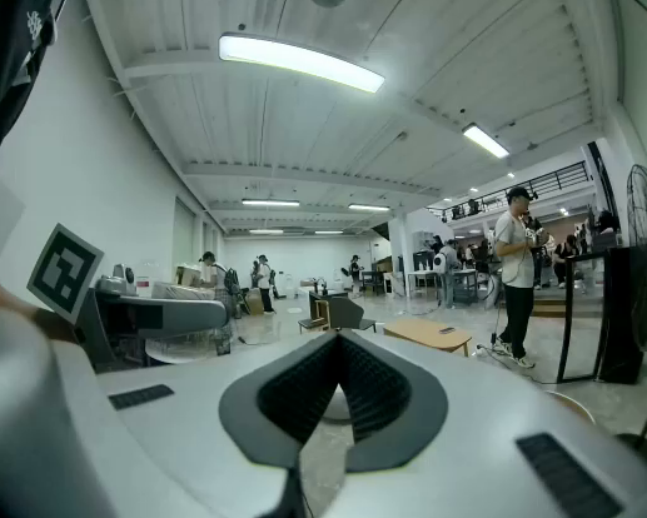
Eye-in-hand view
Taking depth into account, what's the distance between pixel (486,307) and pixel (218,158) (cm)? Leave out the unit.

632

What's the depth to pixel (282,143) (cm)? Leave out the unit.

262

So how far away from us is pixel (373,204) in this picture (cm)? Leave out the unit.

580

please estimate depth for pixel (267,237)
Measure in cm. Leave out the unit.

668

